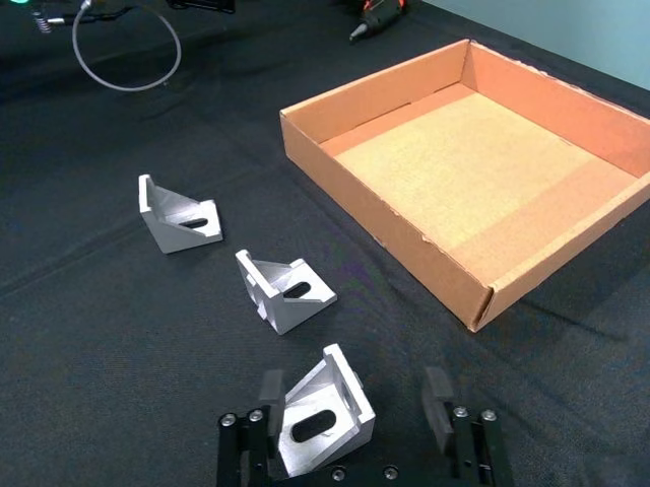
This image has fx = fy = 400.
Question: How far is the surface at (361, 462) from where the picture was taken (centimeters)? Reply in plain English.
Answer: Its depth is about 18 centimeters.

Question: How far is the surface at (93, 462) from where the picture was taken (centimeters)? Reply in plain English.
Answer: 18 centimeters, roughly.

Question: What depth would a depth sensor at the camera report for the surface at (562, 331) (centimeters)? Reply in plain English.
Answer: Depth: 22 centimeters.

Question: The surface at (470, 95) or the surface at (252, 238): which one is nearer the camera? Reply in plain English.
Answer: The surface at (252, 238) is closer to the camera.

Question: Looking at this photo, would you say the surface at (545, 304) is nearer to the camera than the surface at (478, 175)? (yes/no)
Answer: yes

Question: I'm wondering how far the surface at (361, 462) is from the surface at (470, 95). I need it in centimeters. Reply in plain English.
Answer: I get 33 centimeters.

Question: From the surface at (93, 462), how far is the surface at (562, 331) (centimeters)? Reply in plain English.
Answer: 25 centimeters or so.

